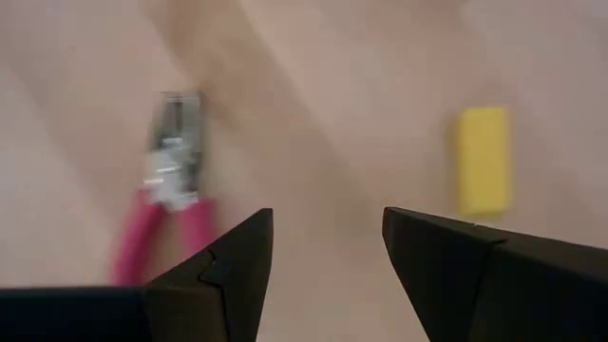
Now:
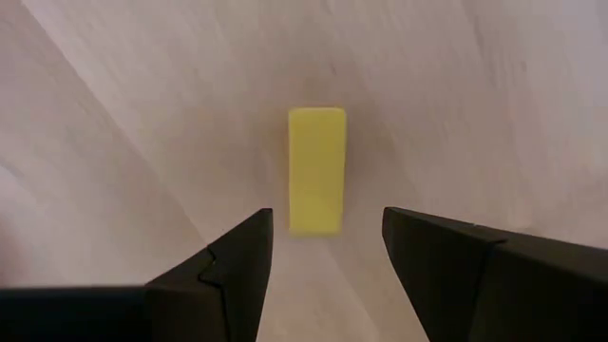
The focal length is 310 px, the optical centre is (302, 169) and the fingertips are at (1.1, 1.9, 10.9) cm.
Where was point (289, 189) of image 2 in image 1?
[459, 175]
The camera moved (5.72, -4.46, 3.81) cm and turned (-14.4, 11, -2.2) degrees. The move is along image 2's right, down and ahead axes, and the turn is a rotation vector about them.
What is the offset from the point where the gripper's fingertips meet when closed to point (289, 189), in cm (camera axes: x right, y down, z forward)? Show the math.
Same point in image 1: (459, 175)
Lens distortion: small
Without the rotation = (459, 175) rotated by (14.4, -11, 2.2) degrees = (394, 103)
Shift in x = 394 - 289 = 105 px
Pixels from centre = 394 - 302 = 92 px
Depth = (focal length * move right - pixels from centre * move ahead) / shift = (310 * 5.72 - 92 * 3.81) / 105 = (1773.2 - 350.52) / 105 = 1422.68 / 105 = 13.5 cm
Right of the camera = (x - centre x) * depth / focal length = (289 - 302) * 13.5 / 310 = -0.6 cm
Down from the camera = (y - centre y) * depth / focal length = (189 - 169) * 13.5 / 310 = 0.9 cm
From the fingertips = (right, down, depth) - fingertips = (-0.6, 0.9, 13.5) - (1.1, 1.9, 10.9) = (-1.7, -1.0, 2.6) cm
Between the fingers? no
